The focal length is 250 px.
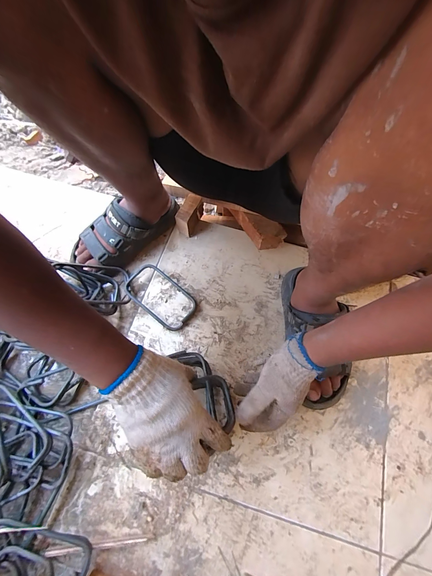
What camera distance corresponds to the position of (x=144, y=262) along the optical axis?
1.810ft

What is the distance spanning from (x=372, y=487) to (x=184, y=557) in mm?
314

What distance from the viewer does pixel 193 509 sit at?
392mm

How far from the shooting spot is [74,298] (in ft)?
0.86

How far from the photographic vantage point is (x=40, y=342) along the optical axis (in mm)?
234

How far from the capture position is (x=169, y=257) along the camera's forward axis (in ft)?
1.83

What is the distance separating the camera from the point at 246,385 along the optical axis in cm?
41.8

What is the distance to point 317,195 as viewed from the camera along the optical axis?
7.62 inches

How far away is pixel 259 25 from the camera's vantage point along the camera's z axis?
0.14 m

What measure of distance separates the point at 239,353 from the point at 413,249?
35.5cm

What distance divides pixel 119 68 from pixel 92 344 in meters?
0.23

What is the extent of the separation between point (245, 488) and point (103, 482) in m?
0.23

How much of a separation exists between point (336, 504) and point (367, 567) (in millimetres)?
81

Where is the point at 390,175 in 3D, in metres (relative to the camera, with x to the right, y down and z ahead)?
(0.097, -0.062, 0.140)

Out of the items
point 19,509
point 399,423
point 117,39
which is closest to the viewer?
point 117,39

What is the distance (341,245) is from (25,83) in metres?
0.28

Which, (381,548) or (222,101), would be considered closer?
(222,101)

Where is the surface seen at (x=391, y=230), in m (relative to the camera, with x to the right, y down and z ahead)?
(0.119, -0.039, 0.170)

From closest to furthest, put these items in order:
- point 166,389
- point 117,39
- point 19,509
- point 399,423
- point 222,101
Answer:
point 117,39 → point 222,101 → point 166,389 → point 19,509 → point 399,423

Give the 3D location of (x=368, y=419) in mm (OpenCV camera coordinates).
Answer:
(270, 233, 448)

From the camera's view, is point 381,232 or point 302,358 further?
point 302,358

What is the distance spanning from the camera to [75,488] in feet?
1.31
